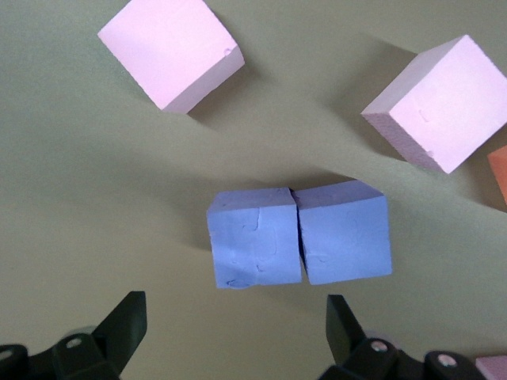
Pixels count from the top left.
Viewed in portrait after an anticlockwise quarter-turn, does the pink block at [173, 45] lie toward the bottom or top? bottom
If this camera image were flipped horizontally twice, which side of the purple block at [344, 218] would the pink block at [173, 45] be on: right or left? left
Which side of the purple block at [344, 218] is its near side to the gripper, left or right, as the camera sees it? left
